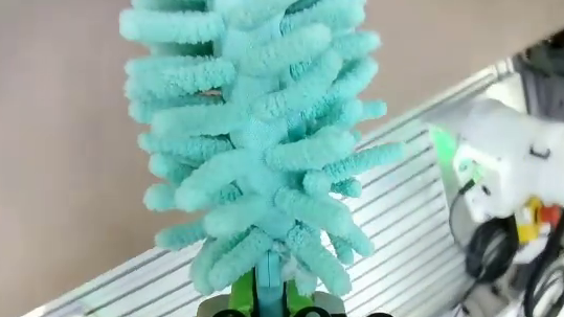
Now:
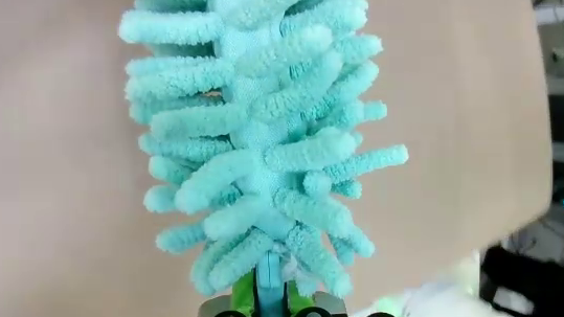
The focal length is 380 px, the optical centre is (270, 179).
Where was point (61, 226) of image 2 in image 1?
[93, 50]
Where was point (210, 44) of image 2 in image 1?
moved
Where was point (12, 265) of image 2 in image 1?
[42, 112]
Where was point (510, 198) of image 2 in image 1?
[542, 0]
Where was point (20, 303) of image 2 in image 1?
[56, 158]
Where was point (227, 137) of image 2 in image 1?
moved
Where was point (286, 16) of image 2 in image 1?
moved
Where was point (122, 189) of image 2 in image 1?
out of view
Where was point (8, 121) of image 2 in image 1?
out of view
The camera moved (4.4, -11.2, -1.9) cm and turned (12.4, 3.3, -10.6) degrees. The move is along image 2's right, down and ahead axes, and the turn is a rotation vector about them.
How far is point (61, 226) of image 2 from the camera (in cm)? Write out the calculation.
In image 1: (93, 50)
Lens distortion: too large to triangulate
Depth ≈ 30.5 cm
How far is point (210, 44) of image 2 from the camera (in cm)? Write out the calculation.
In image 1: it moved, so can't triangulate
Depth ≈ 9.9 cm
